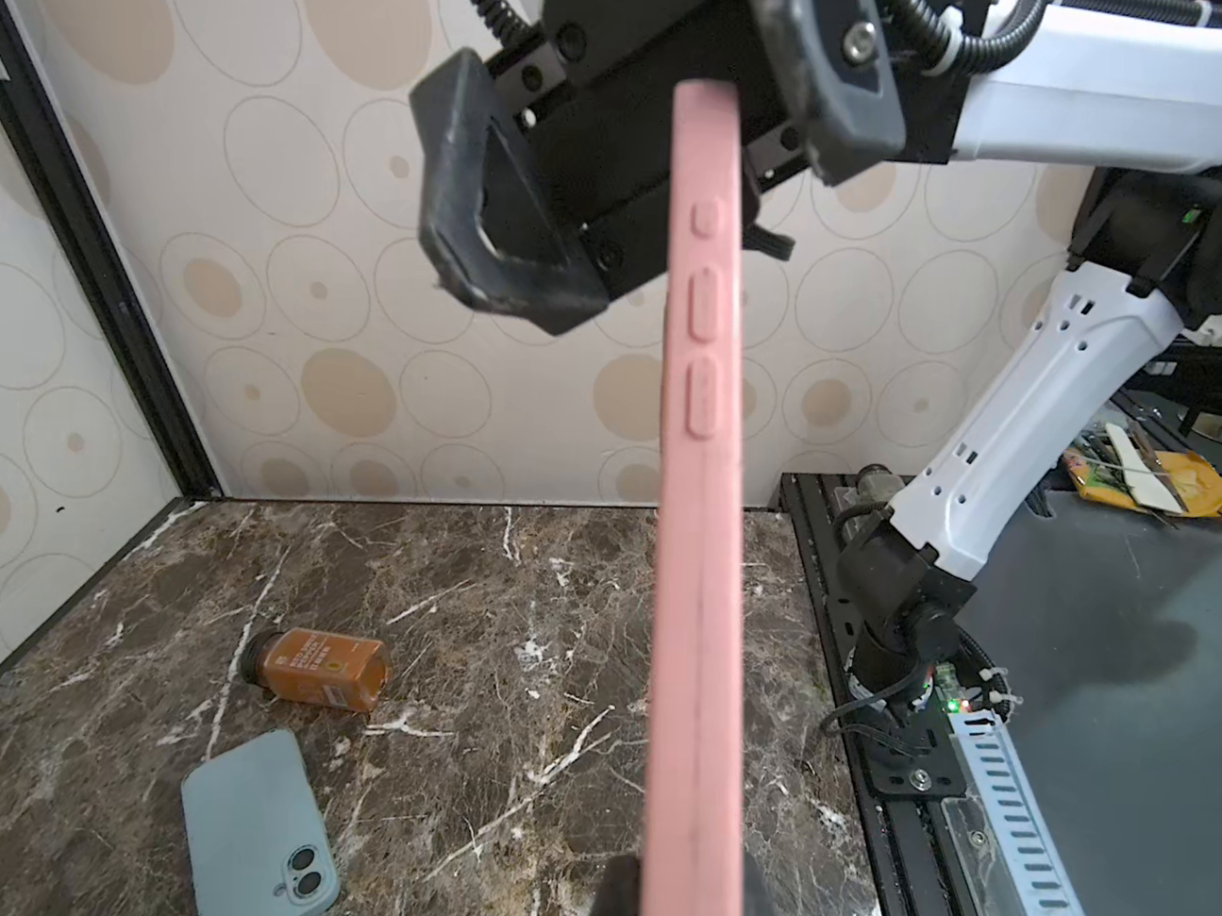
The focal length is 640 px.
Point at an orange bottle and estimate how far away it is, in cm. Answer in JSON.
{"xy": [315, 669], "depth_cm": 49.2}
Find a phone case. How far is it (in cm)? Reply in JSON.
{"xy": [697, 596], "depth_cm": 7.4}
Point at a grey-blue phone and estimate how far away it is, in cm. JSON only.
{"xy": [259, 846], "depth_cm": 42.0}
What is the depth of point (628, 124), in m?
0.169
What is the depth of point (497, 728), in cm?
50.5
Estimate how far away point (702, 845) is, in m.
0.067
